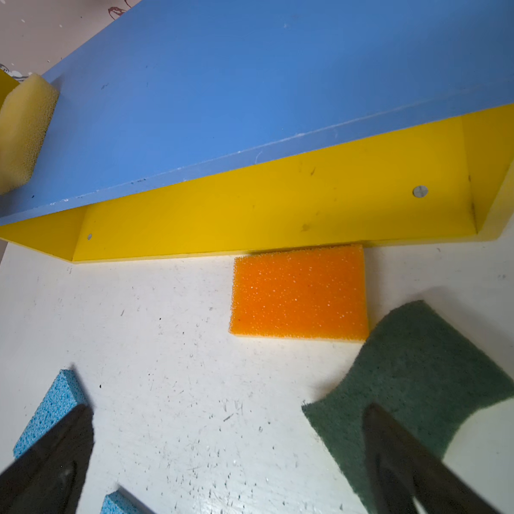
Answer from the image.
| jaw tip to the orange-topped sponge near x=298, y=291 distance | 158 mm. |
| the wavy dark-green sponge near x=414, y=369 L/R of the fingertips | Right. |
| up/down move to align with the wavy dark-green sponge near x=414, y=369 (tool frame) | 54 mm down. |
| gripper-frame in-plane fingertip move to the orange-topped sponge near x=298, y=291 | 58 mm right / 46 mm down. |
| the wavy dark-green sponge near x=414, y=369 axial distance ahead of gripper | 72 mm. |
